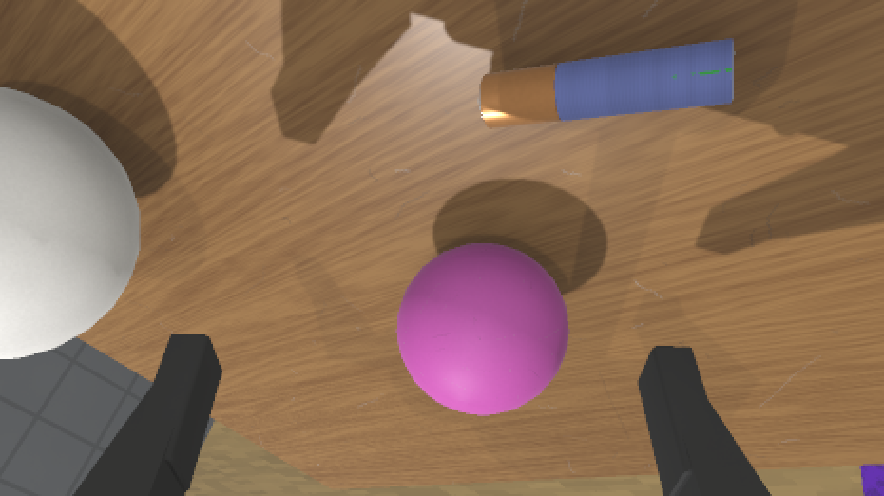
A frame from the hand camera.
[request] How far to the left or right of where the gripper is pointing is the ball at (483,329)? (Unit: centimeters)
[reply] right: 1.2cm
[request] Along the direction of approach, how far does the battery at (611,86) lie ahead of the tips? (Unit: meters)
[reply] 0.019m
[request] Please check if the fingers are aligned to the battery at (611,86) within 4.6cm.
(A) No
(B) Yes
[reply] (A)
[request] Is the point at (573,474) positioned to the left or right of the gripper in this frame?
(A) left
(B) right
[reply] (B)
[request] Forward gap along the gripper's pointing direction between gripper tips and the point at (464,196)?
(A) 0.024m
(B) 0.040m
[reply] (B)
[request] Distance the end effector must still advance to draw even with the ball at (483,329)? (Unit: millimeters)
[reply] 5mm
